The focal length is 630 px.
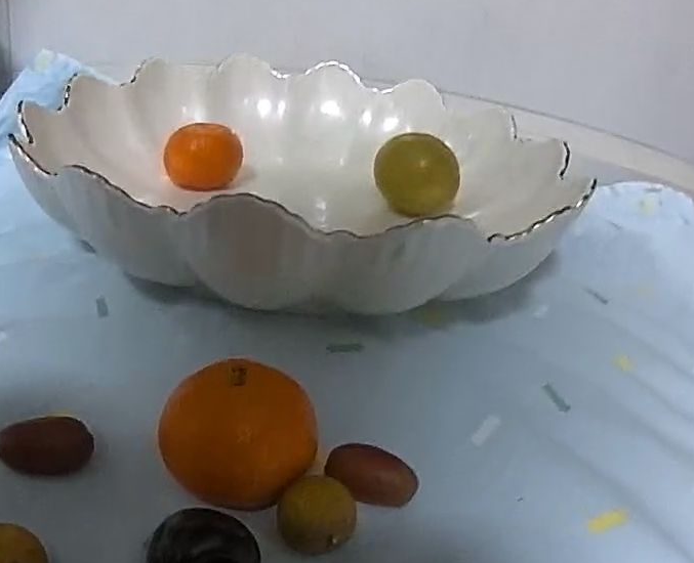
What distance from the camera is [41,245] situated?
294mm

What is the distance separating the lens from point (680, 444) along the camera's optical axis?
0.777ft

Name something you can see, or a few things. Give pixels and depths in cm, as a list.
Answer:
- white scalloped bowl [311, 266]: 21.5 cm
- small yellow fruit [314, 513]: 16.0 cm
- green fruit [416, 174]: 34.5 cm
- small mandarin [203, 155]: 34.6 cm

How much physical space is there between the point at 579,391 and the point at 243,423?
0.156 m

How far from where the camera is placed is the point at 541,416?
0.234 meters

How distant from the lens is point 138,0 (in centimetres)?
41.3

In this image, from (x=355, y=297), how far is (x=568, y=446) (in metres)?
0.097

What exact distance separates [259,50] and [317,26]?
45 mm

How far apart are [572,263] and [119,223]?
259 mm

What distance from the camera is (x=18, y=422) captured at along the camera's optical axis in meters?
0.189

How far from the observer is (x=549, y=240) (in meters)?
0.243

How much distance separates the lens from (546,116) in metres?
0.475

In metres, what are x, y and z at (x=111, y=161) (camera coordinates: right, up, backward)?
(-0.130, 0.075, -0.344)

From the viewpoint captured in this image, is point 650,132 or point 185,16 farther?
point 650,132

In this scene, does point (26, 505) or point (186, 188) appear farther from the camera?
point (186, 188)

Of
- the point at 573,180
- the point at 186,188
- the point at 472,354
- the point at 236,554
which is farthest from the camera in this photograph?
the point at 186,188

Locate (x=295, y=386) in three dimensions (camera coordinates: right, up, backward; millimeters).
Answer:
(-15, -30, -181)

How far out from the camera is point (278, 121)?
421 millimetres
